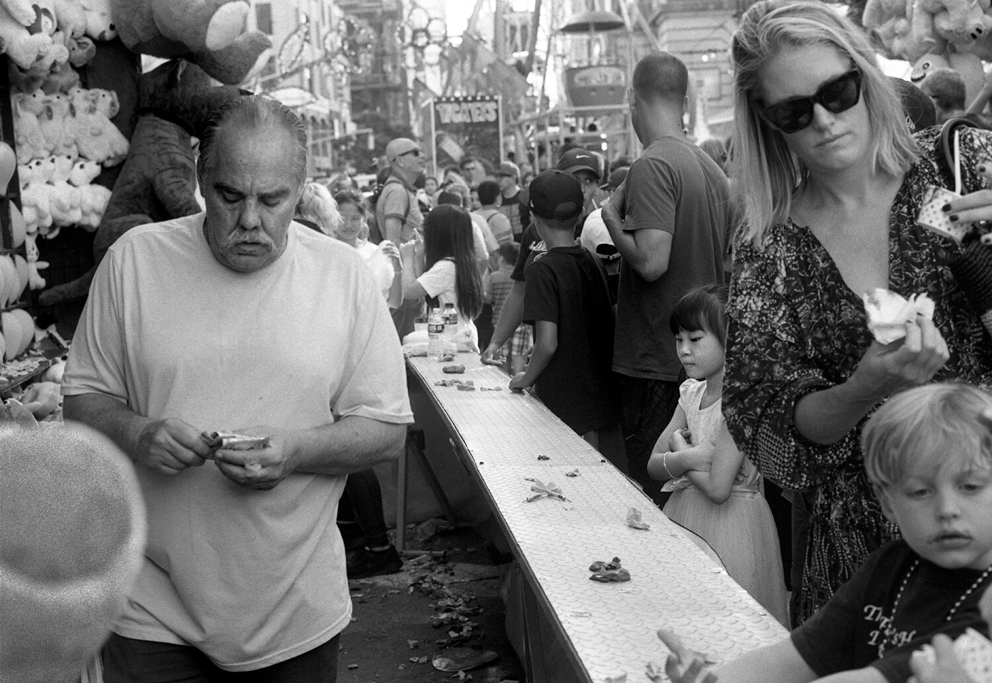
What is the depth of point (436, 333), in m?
7.840
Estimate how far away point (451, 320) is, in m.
8.055
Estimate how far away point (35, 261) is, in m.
8.000
